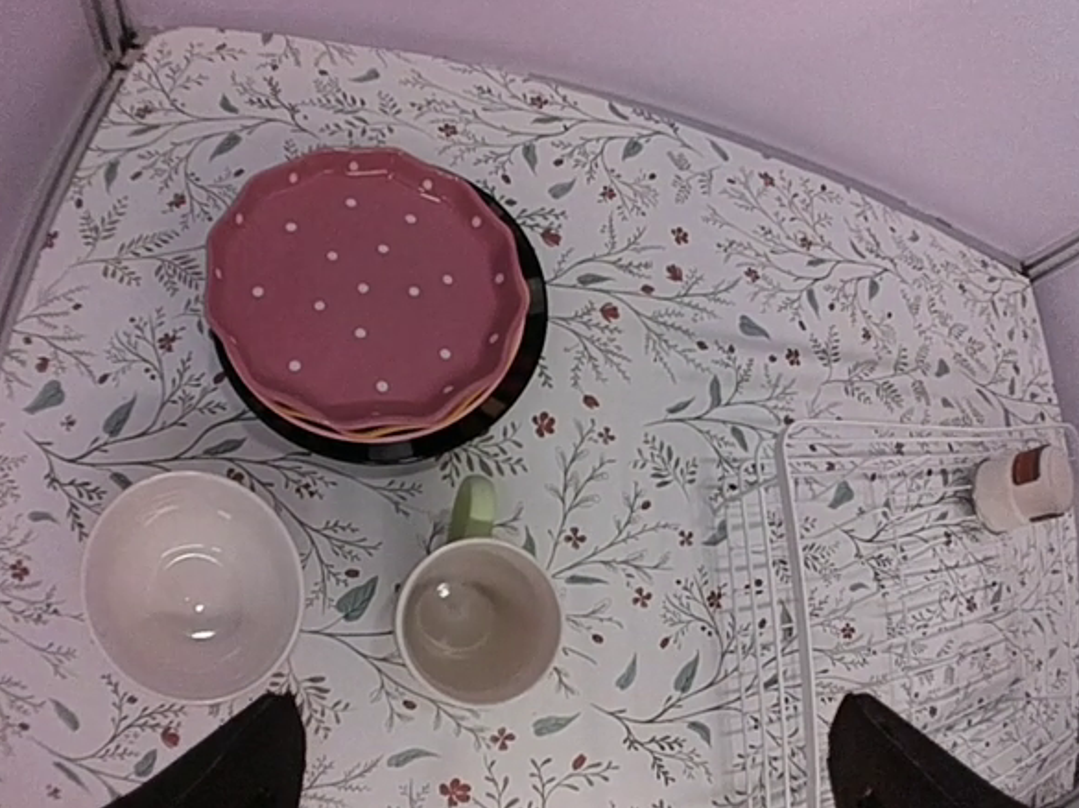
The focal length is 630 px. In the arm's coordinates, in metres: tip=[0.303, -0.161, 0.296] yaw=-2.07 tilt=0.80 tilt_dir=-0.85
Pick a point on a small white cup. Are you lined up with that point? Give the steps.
Small white cup: pixel (478, 620)
Where the gripper would land, going straight down: (424, 649)
Error right in the image ≈ 0.030 m
Error up in the image ≈ 0.014 m
Image right, in the arm's axes = (cos(yaw), sin(yaw)) = (cos(-2.07), sin(-2.07)) = (-0.479, -0.878)
Image up, in the arm's axes = (-sin(yaw), cos(yaw)) = (0.878, -0.479)
Move = error right × image right + error up × image up = 0.030 × (-0.479, -0.878) + 0.014 × (0.878, -0.479) = (-0.002, -0.033) m
Goal = tip + move = (0.303, -0.161) + (-0.002, -0.033) = (0.301, -0.194) m
Length of the move = √((-0.002)² + (-0.033)²) = 0.033 m
Lined up (within 0.02 m)? 0.033 ≥ 0.02, so no
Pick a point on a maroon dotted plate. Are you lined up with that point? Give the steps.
Maroon dotted plate: pixel (367, 297)
Where the gripper would land, going straight down: (424, 649)
Error right in the image ≈ -0.041 m
Error up in the image ≈ 0.195 m
Image right, in the arm's axes = (cos(yaw), sin(yaw)) = (cos(-2.07), sin(-2.07)) = (-0.479, -0.878)
Image up, in the arm's axes = (-sin(yaw), cos(yaw)) = (0.878, -0.479)
Move = error right × image right + error up × image up = -0.041 × (-0.479, -0.878) + 0.195 × (0.878, -0.479) = (0.191, -0.057) m
Goal = tip + move = (0.303, -0.161) + (0.191, -0.057) = (0.494, -0.218) m
Length of the move = √(0.191² + (-0.057)²) = 0.199 m
Lined up (within 0.02 m)? 0.199 ≥ 0.02, so no
